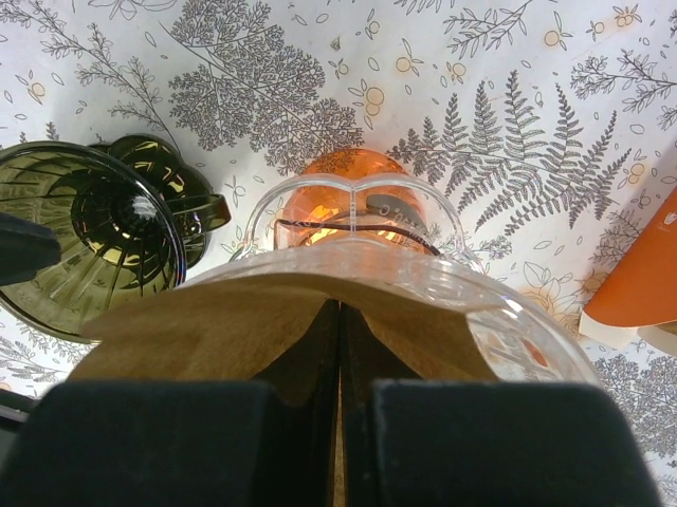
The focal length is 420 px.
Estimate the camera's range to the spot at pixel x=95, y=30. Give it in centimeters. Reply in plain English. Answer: From the lens, the spot at pixel x=95, y=30 is about 23.6 centimeters away.
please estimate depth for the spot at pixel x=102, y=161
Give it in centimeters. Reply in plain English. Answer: The photo places the spot at pixel x=102, y=161 at a depth of 18.7 centimeters.
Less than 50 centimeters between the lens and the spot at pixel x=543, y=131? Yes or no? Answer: Yes
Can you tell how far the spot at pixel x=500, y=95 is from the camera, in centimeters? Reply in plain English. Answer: The camera is separated from the spot at pixel x=500, y=95 by 25.4 centimeters.
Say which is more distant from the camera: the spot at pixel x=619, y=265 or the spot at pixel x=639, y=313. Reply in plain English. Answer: In terms of distance to the camera, between the spot at pixel x=619, y=265 and the spot at pixel x=639, y=313 the larger belongs to the spot at pixel x=619, y=265.
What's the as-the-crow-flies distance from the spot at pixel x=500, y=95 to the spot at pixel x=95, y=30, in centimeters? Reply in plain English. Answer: The spot at pixel x=500, y=95 and the spot at pixel x=95, y=30 sit about 24.2 centimeters from each other.
